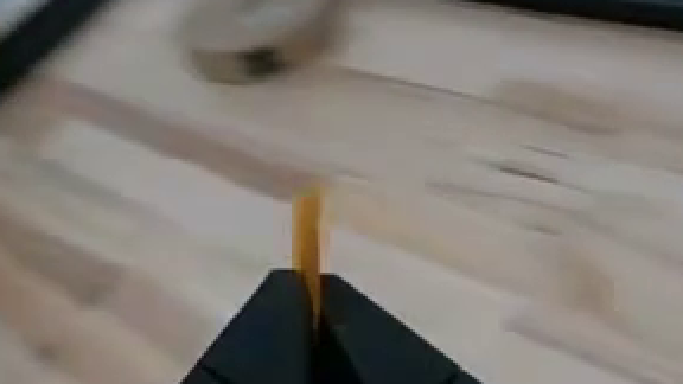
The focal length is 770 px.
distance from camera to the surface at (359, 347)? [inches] The depth is 3.2 inches.
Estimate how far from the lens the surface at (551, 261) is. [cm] 43.5 centimetres, roughly.
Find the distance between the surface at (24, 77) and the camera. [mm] It's 725 millimetres away.
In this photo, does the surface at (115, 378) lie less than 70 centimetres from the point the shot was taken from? Yes
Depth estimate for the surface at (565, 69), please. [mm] 535 millimetres, roughly.
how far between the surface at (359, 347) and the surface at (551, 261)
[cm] Best guess: 37.1 centimetres.
